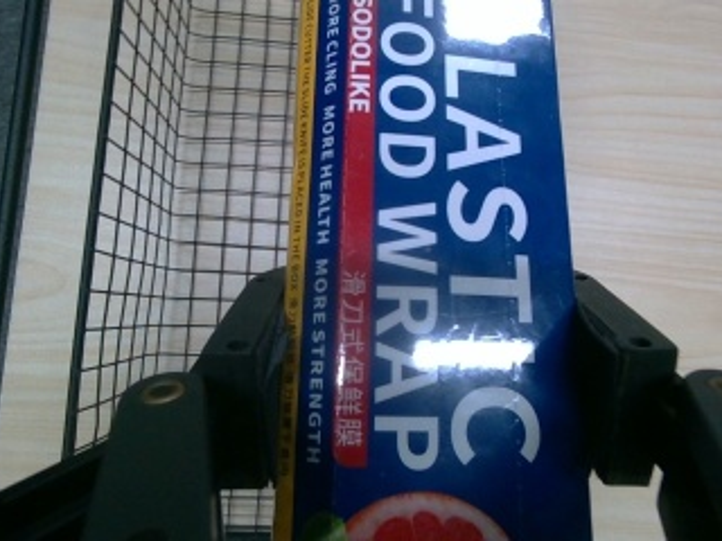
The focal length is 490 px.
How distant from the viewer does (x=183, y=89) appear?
9.52 inches

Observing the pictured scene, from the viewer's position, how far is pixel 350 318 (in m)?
0.084

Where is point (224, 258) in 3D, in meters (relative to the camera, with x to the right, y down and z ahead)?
(-0.066, -0.006, 0.237)

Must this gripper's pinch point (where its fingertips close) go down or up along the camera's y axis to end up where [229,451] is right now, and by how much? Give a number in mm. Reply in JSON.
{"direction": "down", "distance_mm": 21}

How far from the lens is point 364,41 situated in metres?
0.096

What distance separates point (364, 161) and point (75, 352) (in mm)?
123

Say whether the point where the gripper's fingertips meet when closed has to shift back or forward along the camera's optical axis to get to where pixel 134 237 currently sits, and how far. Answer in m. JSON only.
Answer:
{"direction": "forward", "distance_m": 0.101}

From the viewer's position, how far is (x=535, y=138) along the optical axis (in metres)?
0.095

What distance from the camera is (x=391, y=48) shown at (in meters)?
0.096

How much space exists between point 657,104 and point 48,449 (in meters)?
0.348

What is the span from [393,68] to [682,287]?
8.99 inches

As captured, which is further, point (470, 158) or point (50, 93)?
point (50, 93)

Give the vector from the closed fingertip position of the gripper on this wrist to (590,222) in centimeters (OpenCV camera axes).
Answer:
(10.6, -3.3, 13.6)

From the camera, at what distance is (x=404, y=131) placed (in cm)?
9.2

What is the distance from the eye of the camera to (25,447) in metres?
0.224

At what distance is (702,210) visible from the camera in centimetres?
25.4

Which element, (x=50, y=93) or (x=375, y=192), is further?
(x=50, y=93)

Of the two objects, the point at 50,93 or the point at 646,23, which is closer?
the point at 50,93

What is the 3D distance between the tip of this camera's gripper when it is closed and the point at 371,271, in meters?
0.030

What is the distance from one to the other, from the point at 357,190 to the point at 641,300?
21.7 centimetres

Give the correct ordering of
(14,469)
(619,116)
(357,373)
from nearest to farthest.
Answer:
(357,373) → (14,469) → (619,116)

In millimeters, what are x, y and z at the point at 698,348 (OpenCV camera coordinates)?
(174, 40, 248)

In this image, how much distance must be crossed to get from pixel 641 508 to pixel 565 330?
0.215 meters

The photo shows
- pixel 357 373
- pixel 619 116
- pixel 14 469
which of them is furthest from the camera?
pixel 619 116

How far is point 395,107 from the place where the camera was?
9.3 centimetres

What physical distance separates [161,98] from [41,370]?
0.461 ft

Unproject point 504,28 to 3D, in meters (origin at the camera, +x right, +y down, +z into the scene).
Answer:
(0.031, -0.052, 0.104)
